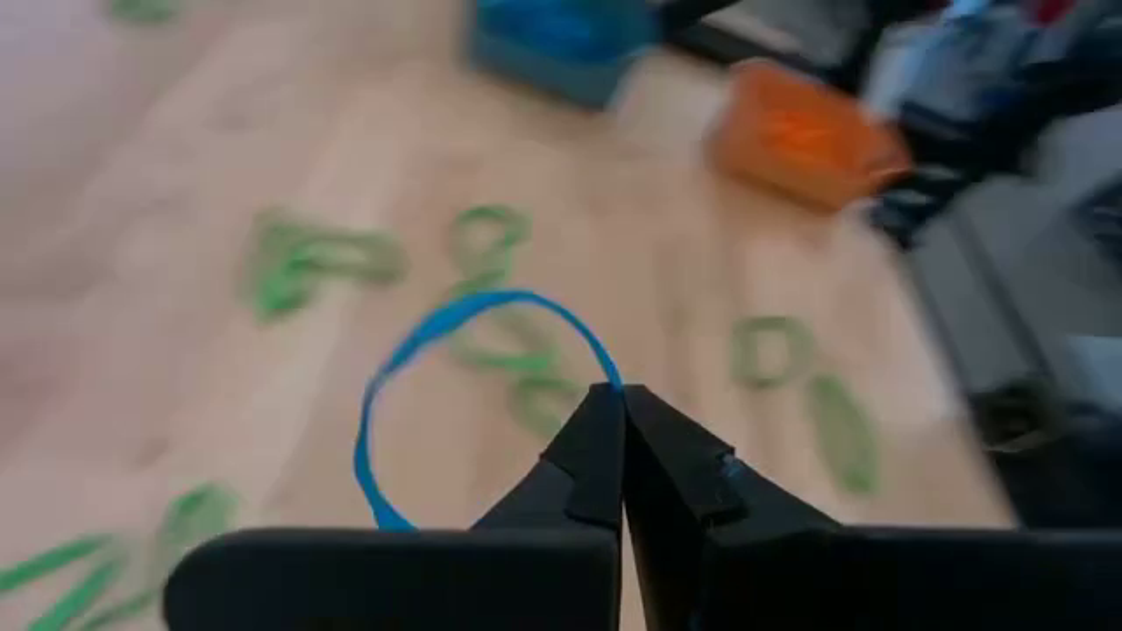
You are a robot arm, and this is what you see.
Looking at the orange basket located at 796,139, how wide is it in inches? Roughly is fine.
roughly 6 in
Estimate the real-world distance between the blue basket located at 563,44 and the orange basket located at 796,139. Measure in inches. Roughly is fine.
roughly 9 in
